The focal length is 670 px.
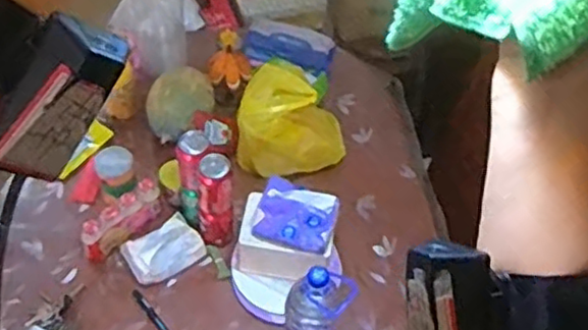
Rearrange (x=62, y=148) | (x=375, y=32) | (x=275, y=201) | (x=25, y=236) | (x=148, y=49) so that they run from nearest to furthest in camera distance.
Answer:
1. (x=62, y=148)
2. (x=275, y=201)
3. (x=25, y=236)
4. (x=148, y=49)
5. (x=375, y=32)

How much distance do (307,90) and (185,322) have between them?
0.495m

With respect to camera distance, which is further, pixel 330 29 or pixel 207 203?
pixel 330 29

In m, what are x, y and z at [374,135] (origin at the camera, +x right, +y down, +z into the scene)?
(0.189, -0.069, 1.562)

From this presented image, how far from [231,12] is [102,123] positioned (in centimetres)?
59.7

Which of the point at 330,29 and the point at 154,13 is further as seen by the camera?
the point at 330,29

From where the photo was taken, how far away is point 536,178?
0.311 m

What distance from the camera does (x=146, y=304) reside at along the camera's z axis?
121.7 cm

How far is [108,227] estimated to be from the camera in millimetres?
1239

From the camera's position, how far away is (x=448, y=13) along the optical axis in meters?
0.341

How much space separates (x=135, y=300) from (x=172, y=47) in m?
0.594

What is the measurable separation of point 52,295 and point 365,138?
29.63 inches

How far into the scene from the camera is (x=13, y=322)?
119.1 centimetres

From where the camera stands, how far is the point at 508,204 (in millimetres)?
319

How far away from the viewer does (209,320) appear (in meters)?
1.232

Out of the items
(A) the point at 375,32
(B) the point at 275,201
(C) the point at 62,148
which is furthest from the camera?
(A) the point at 375,32

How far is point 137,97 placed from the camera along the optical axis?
1.492 meters

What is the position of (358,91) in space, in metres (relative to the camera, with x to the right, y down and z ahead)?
(0.157, -0.181, 1.622)

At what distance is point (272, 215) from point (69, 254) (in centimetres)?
40.7

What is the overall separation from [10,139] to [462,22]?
220mm

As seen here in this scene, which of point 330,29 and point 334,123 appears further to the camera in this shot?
point 330,29

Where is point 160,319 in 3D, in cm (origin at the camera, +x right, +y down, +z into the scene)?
(-24.1, 27.8, 121.5)

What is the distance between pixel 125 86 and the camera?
1458 millimetres
